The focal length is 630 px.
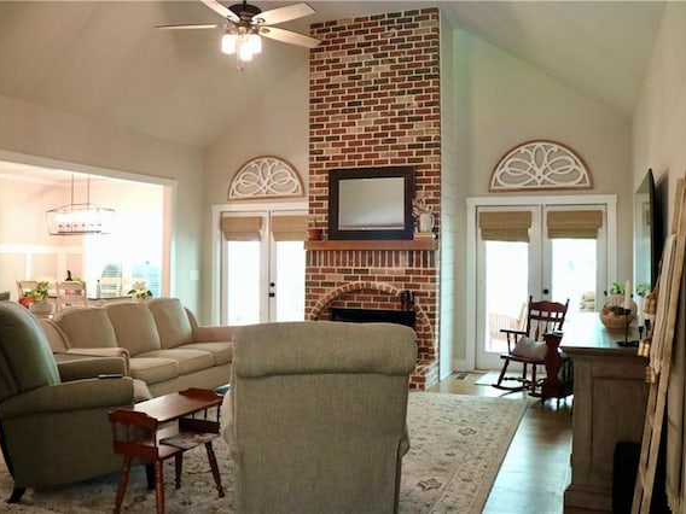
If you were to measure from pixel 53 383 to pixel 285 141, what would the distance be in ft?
16.7

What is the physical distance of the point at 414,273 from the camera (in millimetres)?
6613

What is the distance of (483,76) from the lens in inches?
283

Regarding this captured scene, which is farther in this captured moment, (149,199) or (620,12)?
(149,199)

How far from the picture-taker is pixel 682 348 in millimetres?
2797

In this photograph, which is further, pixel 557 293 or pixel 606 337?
pixel 557 293

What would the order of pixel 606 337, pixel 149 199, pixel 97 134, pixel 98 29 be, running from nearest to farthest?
pixel 606 337 < pixel 98 29 < pixel 97 134 < pixel 149 199

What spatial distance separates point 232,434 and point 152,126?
5.55 m

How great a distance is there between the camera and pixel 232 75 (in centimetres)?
750

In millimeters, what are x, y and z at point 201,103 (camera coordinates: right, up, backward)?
(-1708, 1854, -7629)

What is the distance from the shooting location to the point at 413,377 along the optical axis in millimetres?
6301

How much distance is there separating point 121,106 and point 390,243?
3.27 metres

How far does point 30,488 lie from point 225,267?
517 centimetres

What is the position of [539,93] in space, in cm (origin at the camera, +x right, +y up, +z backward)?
(215, 179, -694)

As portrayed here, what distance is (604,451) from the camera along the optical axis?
10.7 feet

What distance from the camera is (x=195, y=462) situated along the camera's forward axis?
158 inches

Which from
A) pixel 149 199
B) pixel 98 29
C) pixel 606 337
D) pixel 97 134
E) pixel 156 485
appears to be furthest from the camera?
pixel 149 199

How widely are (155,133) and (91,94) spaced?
121 centimetres

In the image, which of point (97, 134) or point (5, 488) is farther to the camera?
point (97, 134)

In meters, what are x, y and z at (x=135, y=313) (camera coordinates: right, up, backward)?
(-1.84, -0.50, -5.62)

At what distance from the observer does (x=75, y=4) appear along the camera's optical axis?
5395 mm

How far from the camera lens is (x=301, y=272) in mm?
8023

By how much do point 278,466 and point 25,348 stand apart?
5.39 feet
